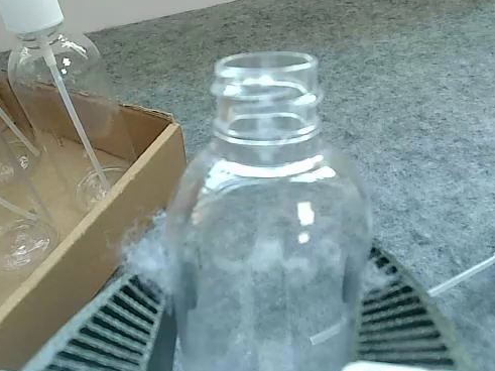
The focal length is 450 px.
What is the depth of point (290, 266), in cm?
10.1
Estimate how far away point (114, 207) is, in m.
0.201
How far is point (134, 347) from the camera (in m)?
0.097
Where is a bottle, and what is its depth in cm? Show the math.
Pixel: (58, 78)
Edges: (13, 87), (94, 47)
Span in pixels = √((94 - 13)² + (87 - 47)²) = 90 px
Actual span ≈ 3.9 cm
Distance = focal length × actual span / span in pixels = 450 × 3.9 / 90 = 19.5 cm
